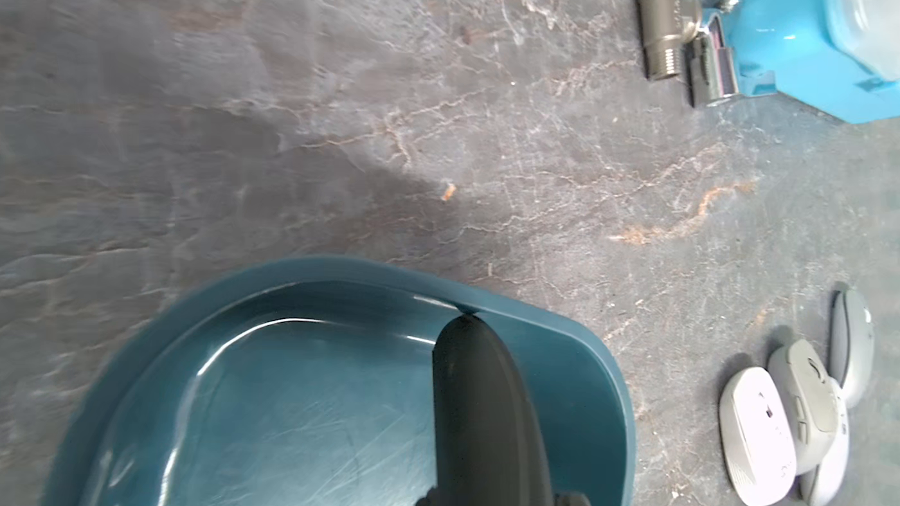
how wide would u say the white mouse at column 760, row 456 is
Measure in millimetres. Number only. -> 50
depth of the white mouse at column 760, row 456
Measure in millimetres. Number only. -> 303
